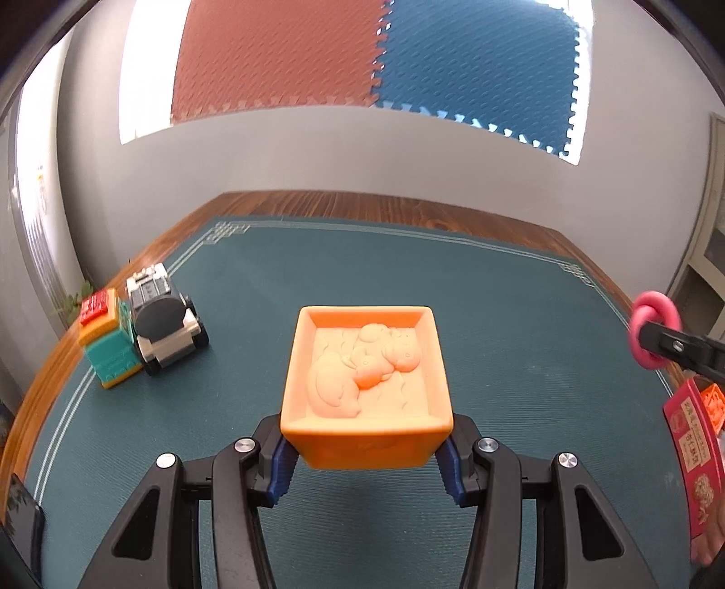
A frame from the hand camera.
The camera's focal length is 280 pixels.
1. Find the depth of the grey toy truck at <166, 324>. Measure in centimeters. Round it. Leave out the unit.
18
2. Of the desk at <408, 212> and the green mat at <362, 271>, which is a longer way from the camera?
desk
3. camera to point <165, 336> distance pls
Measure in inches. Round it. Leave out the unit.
7
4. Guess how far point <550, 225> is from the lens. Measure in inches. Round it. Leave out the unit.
27
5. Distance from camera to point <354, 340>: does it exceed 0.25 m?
no
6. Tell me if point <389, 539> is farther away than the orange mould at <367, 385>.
yes
